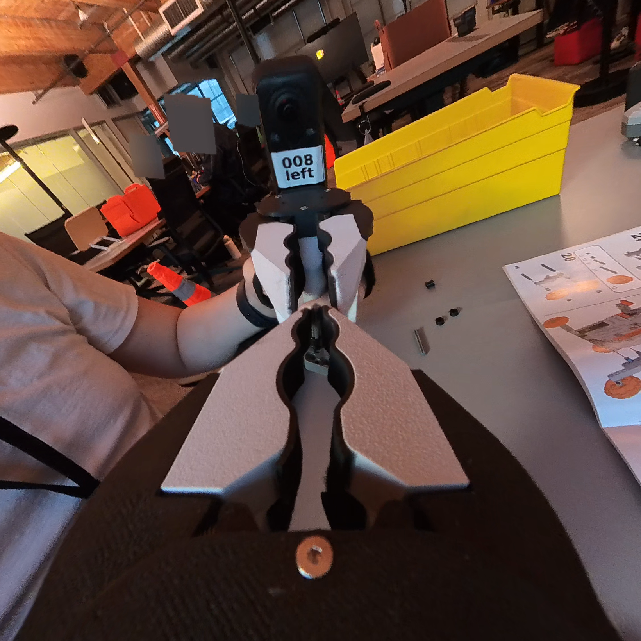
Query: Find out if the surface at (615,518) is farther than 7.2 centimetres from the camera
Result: Yes.
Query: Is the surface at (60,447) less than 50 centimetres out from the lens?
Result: Yes.
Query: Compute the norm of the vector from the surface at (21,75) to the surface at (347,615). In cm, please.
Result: 757.7
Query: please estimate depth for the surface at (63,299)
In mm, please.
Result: 343
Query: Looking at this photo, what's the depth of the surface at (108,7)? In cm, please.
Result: 513.4
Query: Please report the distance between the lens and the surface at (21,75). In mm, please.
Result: 4927
